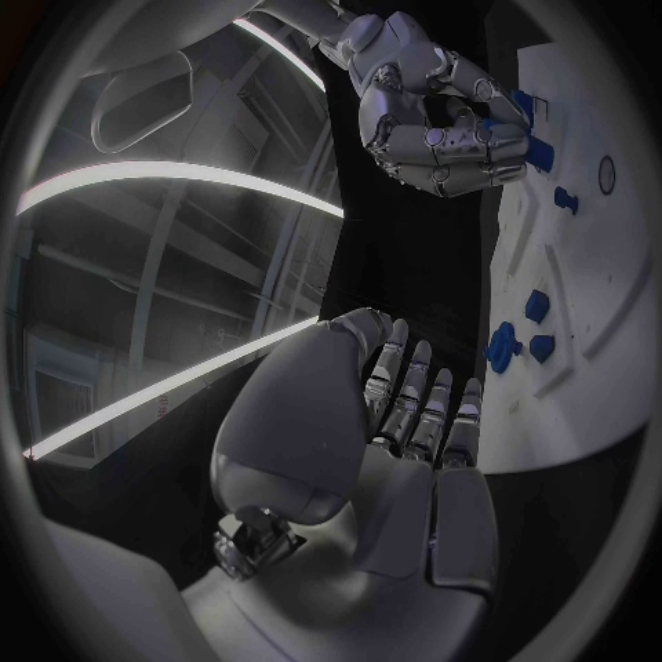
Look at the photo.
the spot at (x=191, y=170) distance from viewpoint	0.911 meters
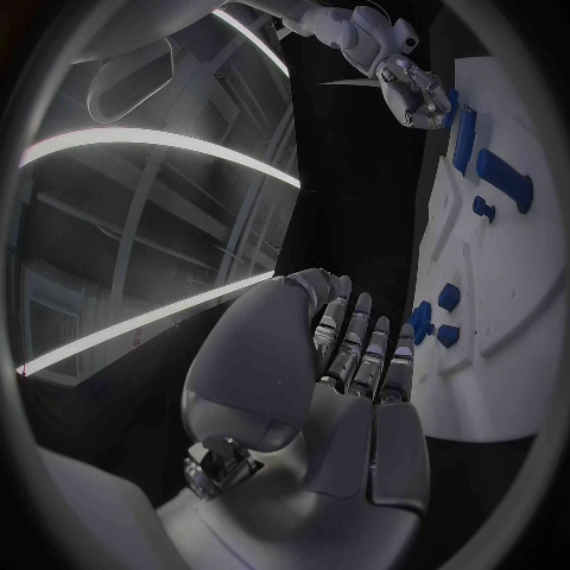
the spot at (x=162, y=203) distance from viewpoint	1.518 meters
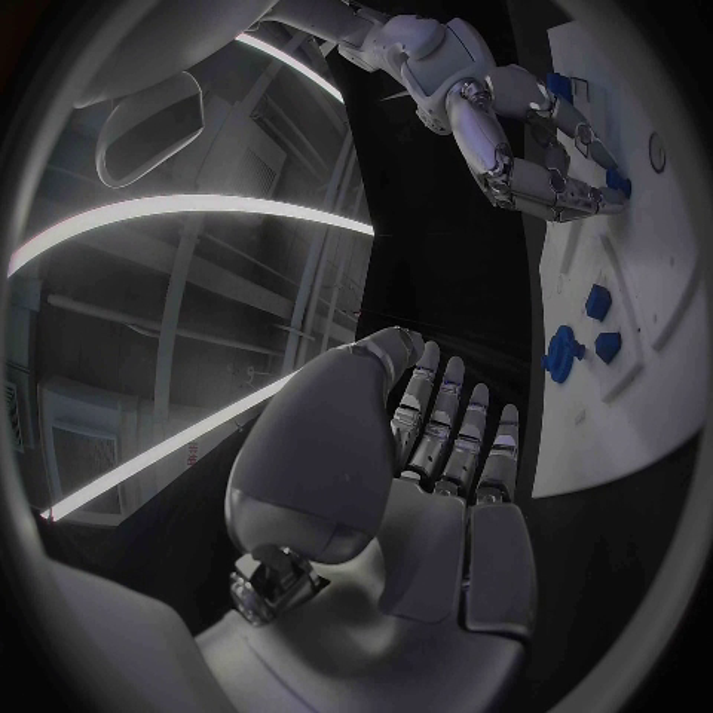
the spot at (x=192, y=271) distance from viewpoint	1.445 meters
